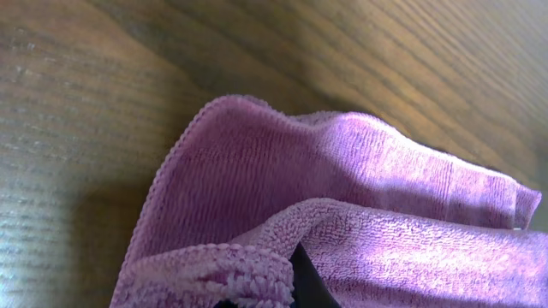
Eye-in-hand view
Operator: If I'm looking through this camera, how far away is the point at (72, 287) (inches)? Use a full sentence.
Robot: The camera sees the point at (72, 287) at a depth of 3.4 inches.
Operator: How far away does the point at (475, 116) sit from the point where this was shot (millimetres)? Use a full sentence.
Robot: The distance between the lens and the point at (475, 116) is 203 millimetres.
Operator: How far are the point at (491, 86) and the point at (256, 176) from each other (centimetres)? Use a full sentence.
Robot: distance from the point at (491, 86) to the point at (256, 176) is roughly 21.4 centimetres
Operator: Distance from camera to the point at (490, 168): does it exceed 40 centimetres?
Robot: no
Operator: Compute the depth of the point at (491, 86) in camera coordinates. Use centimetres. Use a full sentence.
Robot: Along the camera's viewing axis, the point at (491, 86) is 21.4 centimetres out.
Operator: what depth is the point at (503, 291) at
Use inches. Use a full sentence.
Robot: The point at (503, 291) is at a depth of 7.0 inches.
